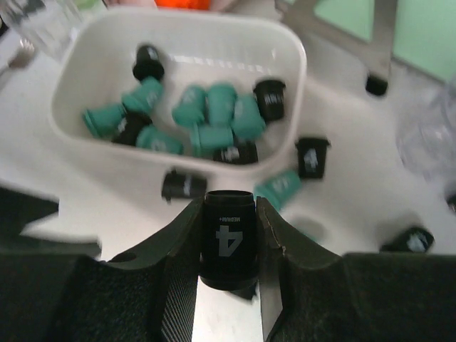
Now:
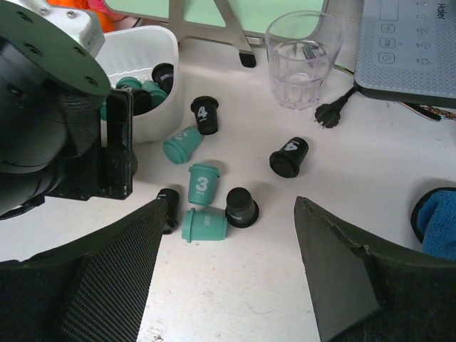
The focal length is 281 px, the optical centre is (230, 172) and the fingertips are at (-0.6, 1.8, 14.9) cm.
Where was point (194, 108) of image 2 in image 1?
[302, 147]
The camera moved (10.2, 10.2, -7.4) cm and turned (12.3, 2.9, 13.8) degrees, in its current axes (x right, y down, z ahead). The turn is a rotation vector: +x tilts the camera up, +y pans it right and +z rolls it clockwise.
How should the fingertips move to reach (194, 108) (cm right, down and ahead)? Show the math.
Same point in image 1: (302, 147)
Lens distortion: small
Without the rotation = (302, 147) rotated by (-12.3, -2.9, -13.8) degrees = (286, 192)
Parallax in x = 286 − 194 = 92 px
Pixels from centre = 286 − 230 = 56 px
Depth = (focal length × move right − pixels from centre × move ahead) / parallax = (281 × 10.2 − 56 × (-7.4)) / 92 = (2866.2 − (-414.4)) / 92 = 3280.6 / 92 = 35.7 cm
Right of the camera = (x − centre x) × depth / focal length = (194 − 230) × 35.7 / 281 = -4.6 cm
Down from the camera = (y − centre y) × depth / focal length = (108 − 172) × 35.7 / 281 = -8.1 cm
From the fingertips = (right, down, depth) − fingertips = (-4.6, -8.1, 35.7) − (-0.6, 1.8, 14.9) = (-4.0, -9.9, 20.8) cm
Would closing now pinch that exact spot? no
